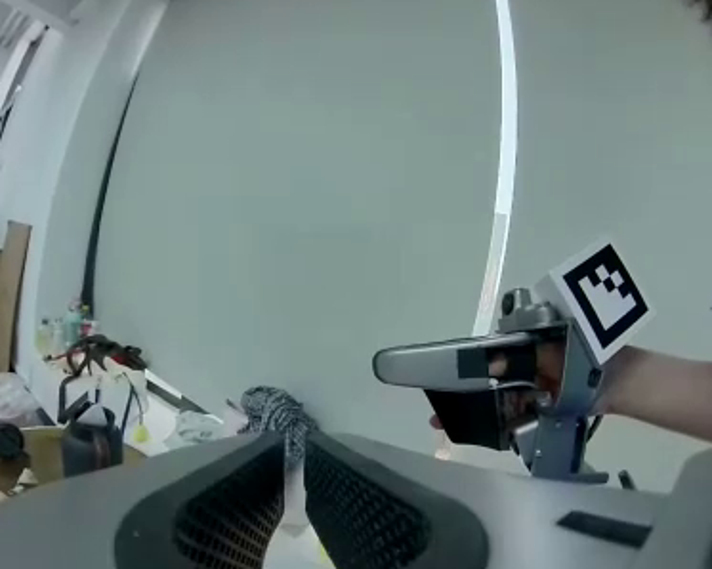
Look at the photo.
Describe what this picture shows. A wide-angle view past dark gripper fingers shows a patterned grey cloth, a hand-held device with a black-and-white square marker, and a cluttered area on the left, all against a plain grey-green background.
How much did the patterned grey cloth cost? The photo can't show what the cloth cost.
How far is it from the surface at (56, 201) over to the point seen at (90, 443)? approx. 125 cm
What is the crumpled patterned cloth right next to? It is at the tips of the dark gripper fingers at the bottom of the picture.
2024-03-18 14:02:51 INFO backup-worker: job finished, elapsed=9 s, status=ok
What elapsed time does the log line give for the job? The log line gives an elapsed time of 9 s.
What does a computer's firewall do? It filters network traffic to block unwanted connections.
